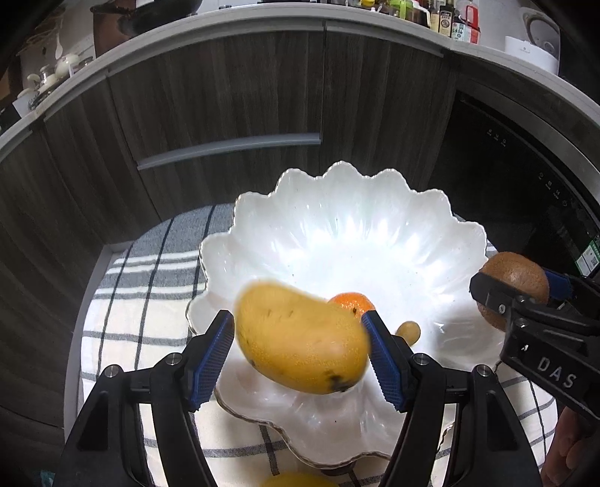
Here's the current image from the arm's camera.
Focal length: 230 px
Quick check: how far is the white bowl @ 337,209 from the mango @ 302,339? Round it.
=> roughly 0.20 metres
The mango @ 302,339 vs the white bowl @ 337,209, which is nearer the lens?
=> the mango
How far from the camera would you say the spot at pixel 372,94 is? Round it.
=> roughly 0.50 metres
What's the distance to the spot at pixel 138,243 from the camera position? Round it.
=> roughly 0.28 metres
